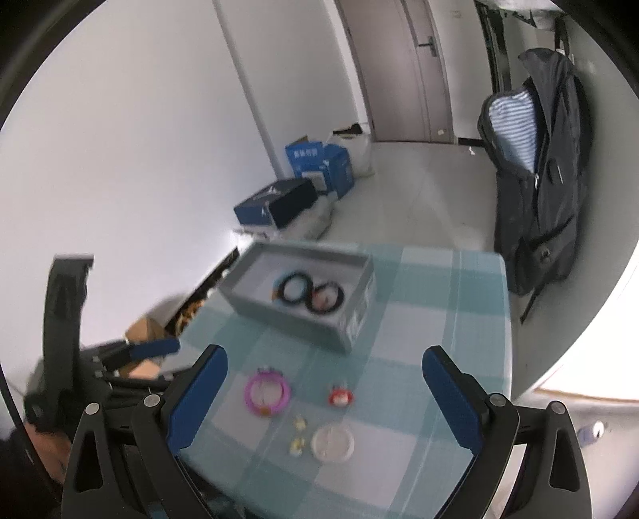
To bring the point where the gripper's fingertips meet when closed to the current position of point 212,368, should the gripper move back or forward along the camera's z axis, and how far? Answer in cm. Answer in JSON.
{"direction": "back", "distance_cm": 3.9}

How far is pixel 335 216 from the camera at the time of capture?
1.30 m

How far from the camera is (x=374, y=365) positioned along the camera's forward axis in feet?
0.79

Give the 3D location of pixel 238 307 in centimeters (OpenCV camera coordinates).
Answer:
(-11.7, 4.1, 31.5)

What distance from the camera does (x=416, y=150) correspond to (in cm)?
183.0

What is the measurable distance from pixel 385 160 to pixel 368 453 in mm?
1985

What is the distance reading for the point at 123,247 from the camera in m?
0.72

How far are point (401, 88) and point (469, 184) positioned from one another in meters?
1.27

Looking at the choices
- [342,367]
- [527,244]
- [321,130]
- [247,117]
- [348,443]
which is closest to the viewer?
[348,443]

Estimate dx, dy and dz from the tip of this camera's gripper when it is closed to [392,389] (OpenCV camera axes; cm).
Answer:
(6.4, 7.4, 8.8)

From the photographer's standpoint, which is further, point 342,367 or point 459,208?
point 459,208

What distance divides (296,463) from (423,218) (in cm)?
115.6

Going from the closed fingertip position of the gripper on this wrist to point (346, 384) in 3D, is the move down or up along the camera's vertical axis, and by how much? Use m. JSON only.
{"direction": "down", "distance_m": 0.074}

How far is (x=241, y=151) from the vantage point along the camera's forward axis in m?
1.09

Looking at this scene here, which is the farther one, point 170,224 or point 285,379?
point 170,224

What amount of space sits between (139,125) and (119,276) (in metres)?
0.61

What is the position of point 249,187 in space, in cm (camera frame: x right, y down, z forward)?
(-40.4, -46.8, 119.0)

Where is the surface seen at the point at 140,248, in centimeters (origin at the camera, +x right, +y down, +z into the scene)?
(-74.8, -11.5, 78.5)

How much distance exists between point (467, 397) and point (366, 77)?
2.61m

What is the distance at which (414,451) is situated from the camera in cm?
16.7

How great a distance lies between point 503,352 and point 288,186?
3.747ft

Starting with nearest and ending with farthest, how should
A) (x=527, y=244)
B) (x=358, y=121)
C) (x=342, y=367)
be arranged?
(x=342, y=367), (x=527, y=244), (x=358, y=121)

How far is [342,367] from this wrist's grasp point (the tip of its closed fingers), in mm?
136

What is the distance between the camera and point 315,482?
0.17 m

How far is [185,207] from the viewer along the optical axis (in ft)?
3.03

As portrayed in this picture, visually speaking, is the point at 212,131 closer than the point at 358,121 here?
Yes

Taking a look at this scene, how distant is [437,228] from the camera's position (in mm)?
1029
